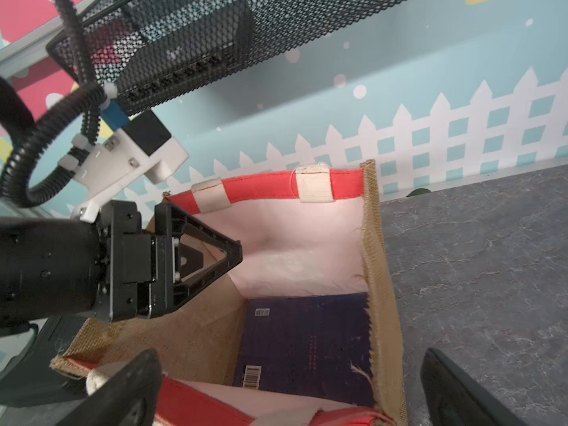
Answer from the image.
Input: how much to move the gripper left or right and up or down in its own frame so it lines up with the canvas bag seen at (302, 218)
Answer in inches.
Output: right by 0.4, then down by 1.9
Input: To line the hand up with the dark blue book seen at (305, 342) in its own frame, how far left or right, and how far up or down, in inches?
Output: right by 0.6, then down by 8.8
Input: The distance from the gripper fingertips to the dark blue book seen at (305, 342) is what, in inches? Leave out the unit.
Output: 11.9
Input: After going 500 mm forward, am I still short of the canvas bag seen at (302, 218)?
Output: no
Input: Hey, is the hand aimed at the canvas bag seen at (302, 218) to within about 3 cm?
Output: no
